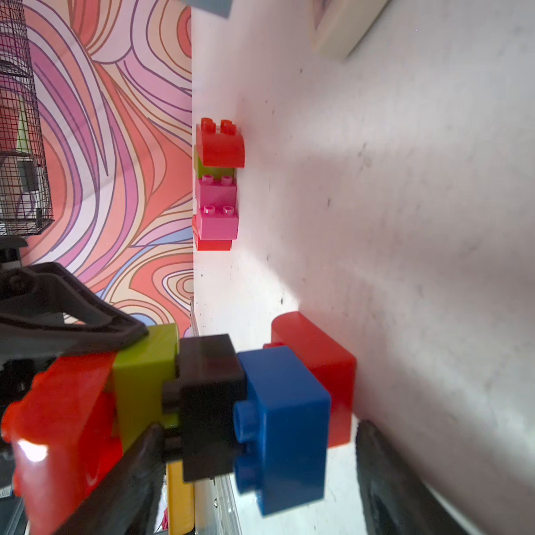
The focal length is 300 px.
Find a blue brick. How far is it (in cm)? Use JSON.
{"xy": [282, 417], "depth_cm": 7.8}
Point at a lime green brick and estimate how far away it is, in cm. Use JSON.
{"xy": [145, 366], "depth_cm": 9.7}
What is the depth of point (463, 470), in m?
0.067
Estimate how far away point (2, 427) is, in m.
0.081
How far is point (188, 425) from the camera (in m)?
0.084
